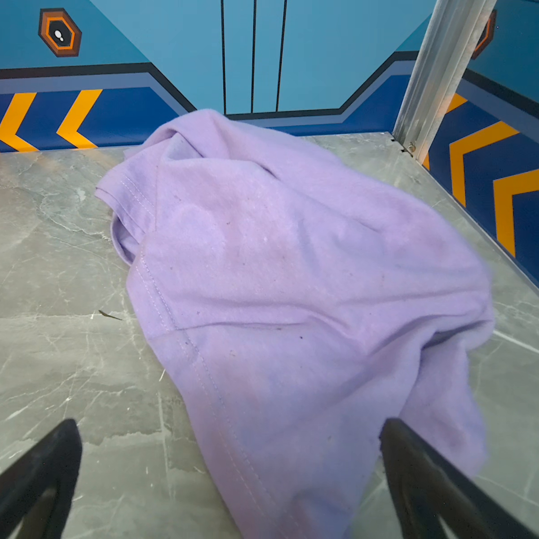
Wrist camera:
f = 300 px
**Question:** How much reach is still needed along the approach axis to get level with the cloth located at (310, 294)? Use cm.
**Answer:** 8.8 cm or so.

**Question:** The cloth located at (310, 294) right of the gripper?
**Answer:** yes

